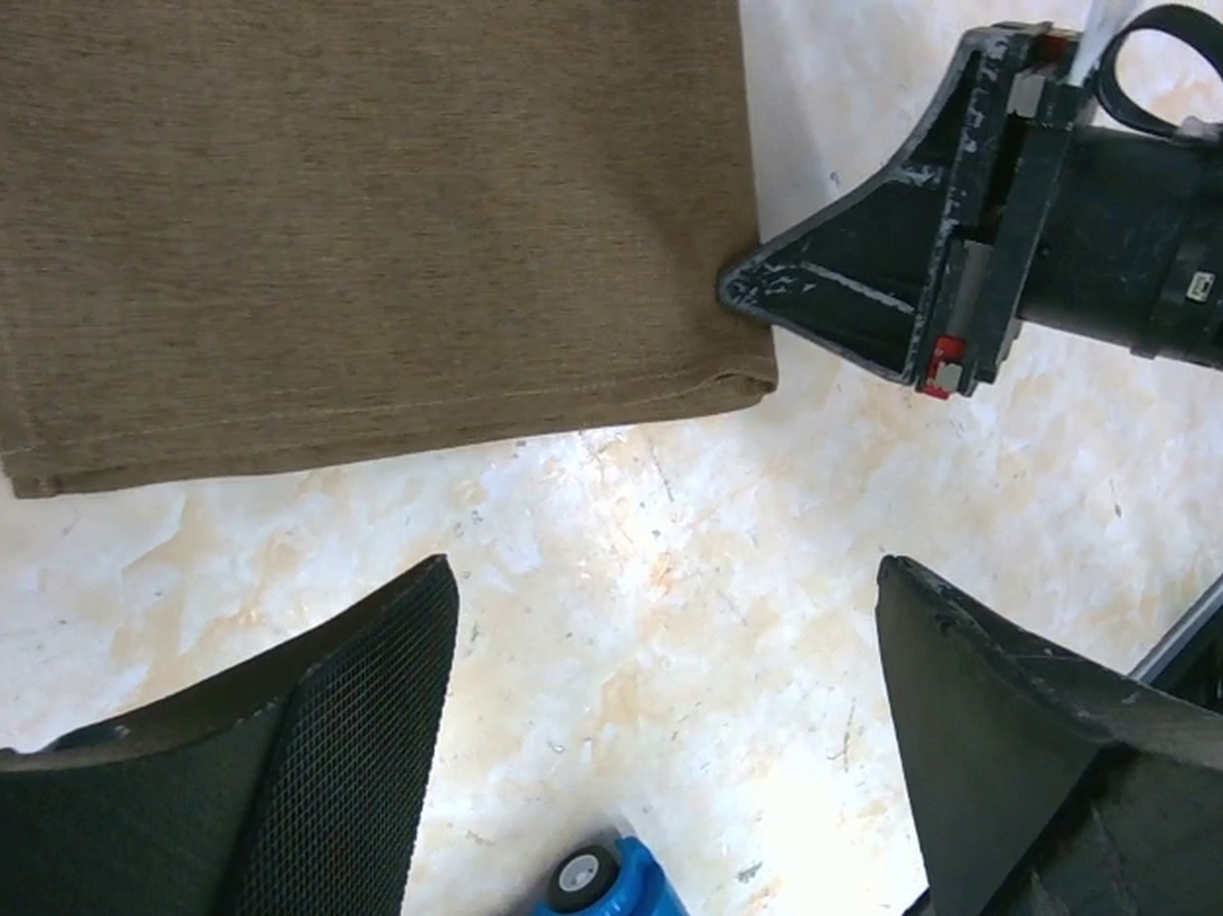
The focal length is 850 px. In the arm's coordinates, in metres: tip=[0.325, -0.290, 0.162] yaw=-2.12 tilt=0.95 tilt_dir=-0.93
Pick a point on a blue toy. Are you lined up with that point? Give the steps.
Blue toy: pixel (609, 899)
Where the gripper would land if lowered straight down: (464, 523)
Gap right in the picture ≈ 0.043 m
Gap up in the picture ≈ -0.125 m
Picture right, in the arm's axes = (cos(yaw), sin(yaw)) = (cos(-2.12), sin(-2.12)) = (-0.522, -0.853)
Picture up, in the arm's axes = (-sin(yaw), cos(yaw)) = (0.853, -0.522)
Move = gap right × picture right + gap up × picture up = 0.043 × (-0.522, -0.853) + (-0.125) × (0.853, -0.522) = (-0.129, 0.029) m
Goal = tip + move = (0.325, -0.290) + (-0.129, 0.029) = (0.196, -0.261) m
Length of the move = √((-0.129)² + 0.029²) = 0.132 m
Lined up (within 0.02 m)? 0.132 ≥ 0.02, so no
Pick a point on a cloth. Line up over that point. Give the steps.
Cloth: pixel (345, 229)
Where the gripper would land if lowered straight down: (464, 523)
Gap right in the picture ≈ -0.038 m
Gap up in the picture ≈ 0.089 m
Picture right, in the arm's axes = (cos(yaw), sin(yaw)) = (cos(-2.12), sin(-2.12)) = (-0.522, -0.853)
Picture up, in the arm's axes = (-sin(yaw), cos(yaw)) = (0.853, -0.522)
Move = gap right × picture right + gap up × picture up = -0.038 × (-0.522, -0.853) + 0.089 × (0.853, -0.522) = (0.096, -0.014) m
Goal = tip + move = (0.325, -0.290) + (0.096, -0.014) = (0.421, -0.304) m
Length of the move = √(0.096² + (-0.014)²) = 0.097 m
Already lined up (within 0.02 m)? 0.097 ≥ 0.02, so no
